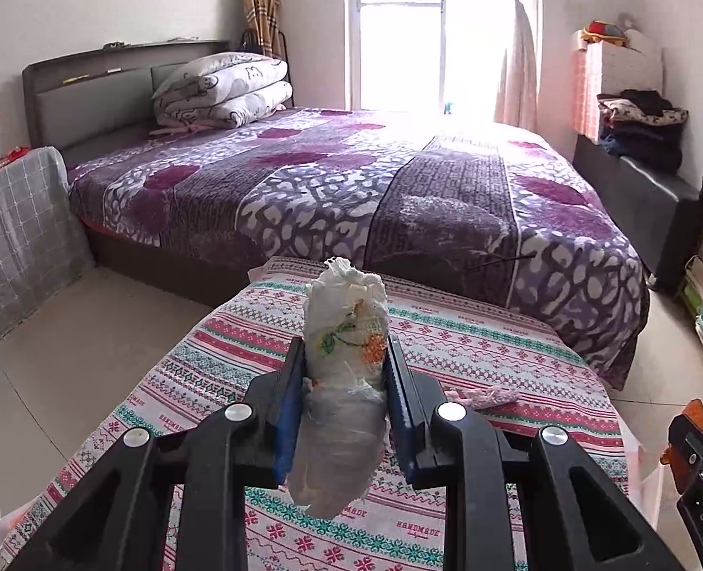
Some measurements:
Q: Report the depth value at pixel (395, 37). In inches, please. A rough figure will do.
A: That's 81 inches.
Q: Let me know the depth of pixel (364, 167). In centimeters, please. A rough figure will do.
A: Maybe 79 centimeters.
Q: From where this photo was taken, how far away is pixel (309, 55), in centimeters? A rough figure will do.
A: About 225 centimeters.
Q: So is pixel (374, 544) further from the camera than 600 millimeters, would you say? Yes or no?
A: no
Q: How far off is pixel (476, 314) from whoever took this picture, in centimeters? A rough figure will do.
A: It's about 49 centimeters away.
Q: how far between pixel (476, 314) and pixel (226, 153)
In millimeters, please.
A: Just about 948 millimeters.
